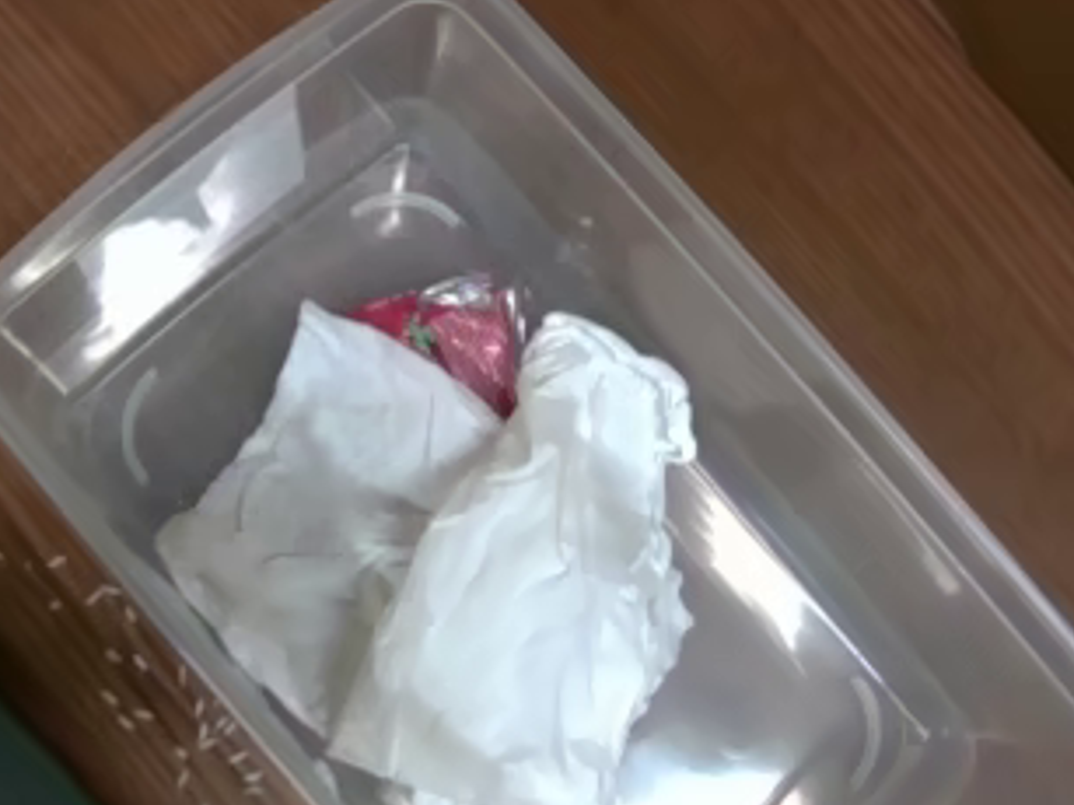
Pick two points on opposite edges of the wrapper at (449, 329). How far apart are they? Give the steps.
Real span ≈ 3.4 cm
Edge pixels: (431, 358), (482, 278)
Span in pixels = √((482 - 431)² + (358 - 278)²) = 95 px
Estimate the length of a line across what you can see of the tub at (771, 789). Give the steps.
Real span ≈ 18.9 cm
Edge pixels: (305, 800), (831, 350)
Span in pixels = √((831 - 305)² + (800 - 350)²) = 692 px
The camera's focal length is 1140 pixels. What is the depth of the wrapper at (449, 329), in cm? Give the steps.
Depth = focal length × real span / span in pixels = 1140 × 3.4 / 95 = 40.8 cm
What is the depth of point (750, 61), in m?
0.436
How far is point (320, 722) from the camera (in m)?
0.335
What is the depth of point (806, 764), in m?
0.405
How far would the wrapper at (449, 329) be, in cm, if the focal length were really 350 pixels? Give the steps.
Depth = focal length × real span / span in pixels = 350 × 3.4 / 95 = 12.5 cm
